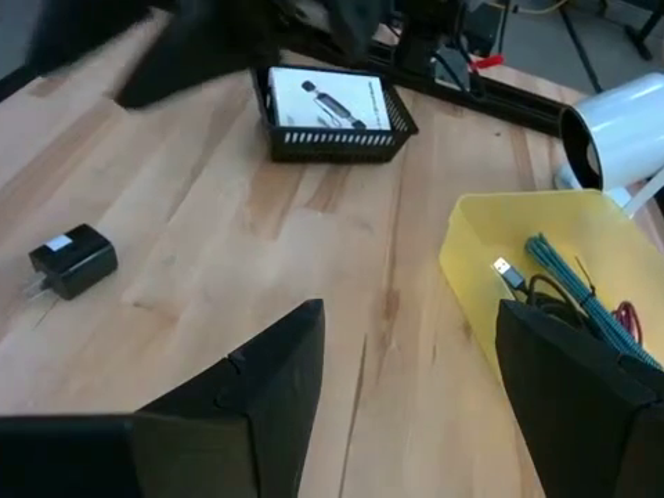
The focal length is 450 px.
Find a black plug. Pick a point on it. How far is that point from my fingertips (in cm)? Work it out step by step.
Where the fingertips would meet: at (419, 323), depth: about 10.9 cm
Black plug: at (76, 257), depth: about 28.9 cm
Ahead = object depth - fingertip depth = 28.9 - 10.9 = 18.0 cm
Right of the fingertips: about -20.4 cm
Down from the fingertips: about -1.1 cm
Total distance = sqrt(ahead^2 + right^2 + down^2) = sqrt(18.0^2 + (-20.4)^2 + (-1.1)^2) = 27.2 cm
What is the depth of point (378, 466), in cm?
28.5
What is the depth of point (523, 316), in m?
0.092
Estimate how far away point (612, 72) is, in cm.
340.1
